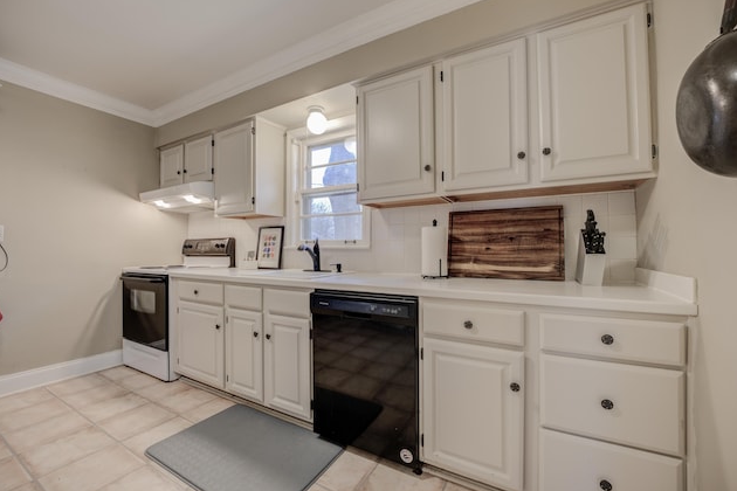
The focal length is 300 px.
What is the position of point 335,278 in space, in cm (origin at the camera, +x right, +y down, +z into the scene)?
(-21, 21, 189)

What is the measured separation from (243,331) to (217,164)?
165cm

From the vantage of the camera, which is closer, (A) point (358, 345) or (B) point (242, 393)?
(A) point (358, 345)

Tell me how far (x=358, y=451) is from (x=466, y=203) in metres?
1.61

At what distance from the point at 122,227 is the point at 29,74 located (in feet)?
4.55

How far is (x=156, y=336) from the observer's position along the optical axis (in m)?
2.62

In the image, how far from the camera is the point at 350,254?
97.4 inches

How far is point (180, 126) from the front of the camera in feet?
10.2

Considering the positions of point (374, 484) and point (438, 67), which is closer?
point (374, 484)

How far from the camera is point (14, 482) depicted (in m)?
1.46

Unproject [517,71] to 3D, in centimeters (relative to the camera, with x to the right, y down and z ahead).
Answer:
(77, -90, 158)

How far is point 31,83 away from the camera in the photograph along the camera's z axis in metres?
2.53

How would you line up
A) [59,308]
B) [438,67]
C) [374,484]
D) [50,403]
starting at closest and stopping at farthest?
[374,484]
[438,67]
[50,403]
[59,308]

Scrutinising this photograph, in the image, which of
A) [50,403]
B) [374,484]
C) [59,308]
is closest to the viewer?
[374,484]

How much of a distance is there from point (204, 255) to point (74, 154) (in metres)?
1.40

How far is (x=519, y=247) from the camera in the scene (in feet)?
5.94

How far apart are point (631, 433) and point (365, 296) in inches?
45.4

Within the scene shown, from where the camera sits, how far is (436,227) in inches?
74.8

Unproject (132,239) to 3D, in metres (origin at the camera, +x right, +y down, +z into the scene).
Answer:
(-2.44, -0.07, 3.14)

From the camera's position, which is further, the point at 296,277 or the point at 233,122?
the point at 233,122

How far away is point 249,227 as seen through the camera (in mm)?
3092

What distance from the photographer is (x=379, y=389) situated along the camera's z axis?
5.11 ft

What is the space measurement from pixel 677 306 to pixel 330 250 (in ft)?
6.78
